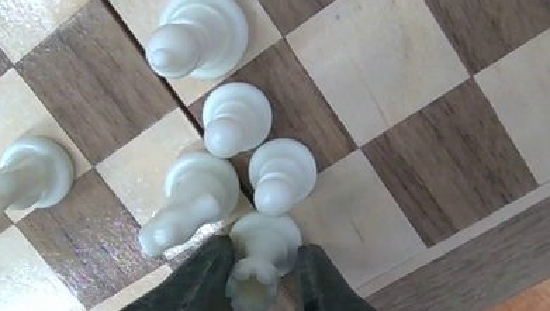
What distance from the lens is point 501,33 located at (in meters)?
0.13

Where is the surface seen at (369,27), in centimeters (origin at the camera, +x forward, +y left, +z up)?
(13.3, -2.1, 2.8)

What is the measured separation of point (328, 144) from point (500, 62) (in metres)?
0.04

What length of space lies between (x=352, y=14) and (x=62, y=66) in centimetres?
6.9

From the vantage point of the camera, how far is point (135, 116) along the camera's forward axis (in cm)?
14.6

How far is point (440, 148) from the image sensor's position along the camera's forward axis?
13.9cm

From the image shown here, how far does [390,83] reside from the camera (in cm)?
13.6

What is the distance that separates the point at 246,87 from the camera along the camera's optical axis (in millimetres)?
139

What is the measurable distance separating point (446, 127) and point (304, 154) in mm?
33

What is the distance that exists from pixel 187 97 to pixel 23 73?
0.04m

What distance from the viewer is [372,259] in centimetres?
14.9

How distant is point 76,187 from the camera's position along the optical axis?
15.5 centimetres

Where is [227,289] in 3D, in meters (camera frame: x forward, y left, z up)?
(0.126, 0.010, -0.028)

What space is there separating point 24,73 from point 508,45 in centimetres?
11.2

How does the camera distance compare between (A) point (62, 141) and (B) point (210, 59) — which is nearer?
(B) point (210, 59)

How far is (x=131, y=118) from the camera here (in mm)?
147

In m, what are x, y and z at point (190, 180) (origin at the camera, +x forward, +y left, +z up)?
(0.141, 0.020, -0.006)

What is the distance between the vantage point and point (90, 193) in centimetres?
15.4

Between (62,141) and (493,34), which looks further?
(62,141)

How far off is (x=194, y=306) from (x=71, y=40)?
0.08 m
